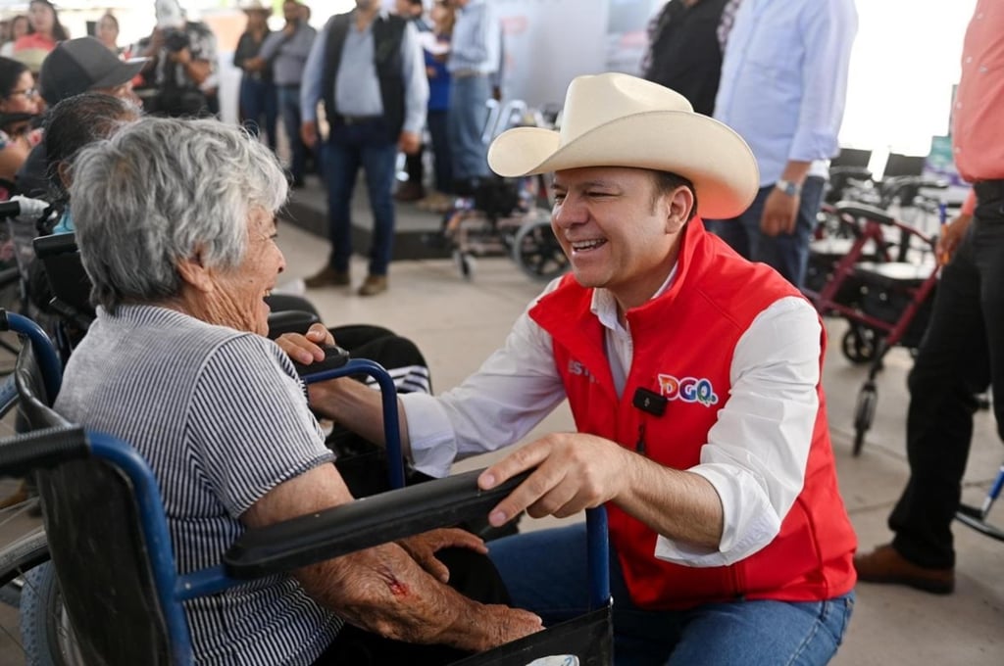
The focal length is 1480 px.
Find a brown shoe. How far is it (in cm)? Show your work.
Pixel: (903, 572)
Opposite edges: (854, 559), (954, 584)
Size in pixels = √((954 - 854)² + (584 - 559)²) = 103 px
Real size ≈ 23.2 cm
Depth = focal length · real size / size in pixels = 1480 · 23.2 / 103 = 333.4 cm
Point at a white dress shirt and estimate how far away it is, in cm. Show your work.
Pixel: (728, 451)
Opposite edges: (401, 398), (813, 427)
Size in pixels = √((813 - 401)² + (427 - 398)²) = 413 px
Real size ≈ 65.8 cm
Depth = focal length · real size / size in pixels = 1480 · 65.8 / 413 = 235.8 cm
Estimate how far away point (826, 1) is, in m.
3.734
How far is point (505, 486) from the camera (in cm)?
203.4
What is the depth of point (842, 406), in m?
4.601
